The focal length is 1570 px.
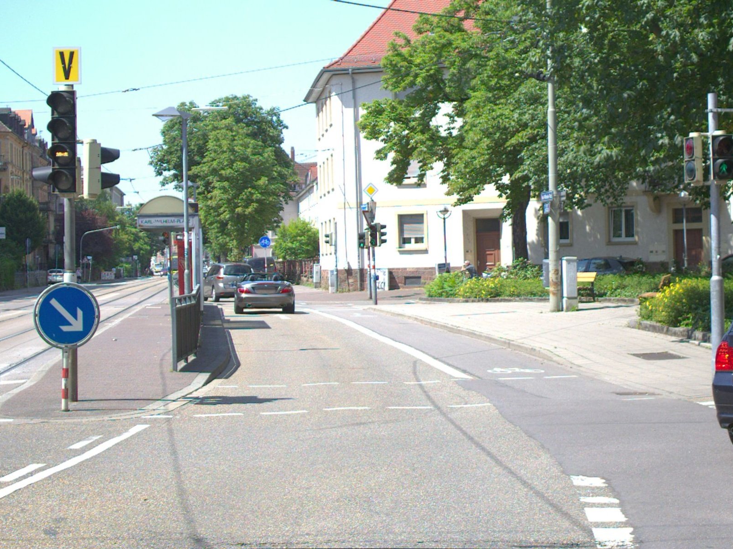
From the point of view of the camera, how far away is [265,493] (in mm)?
10379

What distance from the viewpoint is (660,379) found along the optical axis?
2077 cm

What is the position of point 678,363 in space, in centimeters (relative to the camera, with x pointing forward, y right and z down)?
(2289, 454, 129)

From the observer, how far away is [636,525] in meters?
9.19

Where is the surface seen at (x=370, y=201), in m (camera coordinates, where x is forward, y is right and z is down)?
(72.13, 0.19, -3.34)

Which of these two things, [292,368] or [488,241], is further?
[488,241]

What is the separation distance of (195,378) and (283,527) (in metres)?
11.2

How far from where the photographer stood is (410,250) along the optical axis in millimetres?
71713

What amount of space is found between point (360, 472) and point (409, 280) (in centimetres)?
6030

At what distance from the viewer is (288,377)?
2158 cm

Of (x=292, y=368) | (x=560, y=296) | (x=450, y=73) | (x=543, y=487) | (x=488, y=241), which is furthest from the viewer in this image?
(x=488, y=241)

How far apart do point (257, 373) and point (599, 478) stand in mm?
11739

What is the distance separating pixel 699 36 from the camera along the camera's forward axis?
2293 cm

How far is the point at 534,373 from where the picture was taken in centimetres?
2241

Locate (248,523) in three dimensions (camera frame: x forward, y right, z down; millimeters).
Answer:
(9328, -699, 1469)

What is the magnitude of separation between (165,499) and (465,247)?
61.1 meters

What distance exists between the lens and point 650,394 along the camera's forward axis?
18.9 meters

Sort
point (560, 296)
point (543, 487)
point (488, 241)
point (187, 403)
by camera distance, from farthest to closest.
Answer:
point (488, 241) → point (560, 296) → point (187, 403) → point (543, 487)

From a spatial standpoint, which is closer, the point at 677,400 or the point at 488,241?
the point at 677,400

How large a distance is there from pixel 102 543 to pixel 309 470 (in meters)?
3.17

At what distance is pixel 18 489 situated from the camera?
10.7 meters

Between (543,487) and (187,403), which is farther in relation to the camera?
(187,403)

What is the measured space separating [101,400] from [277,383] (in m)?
3.84
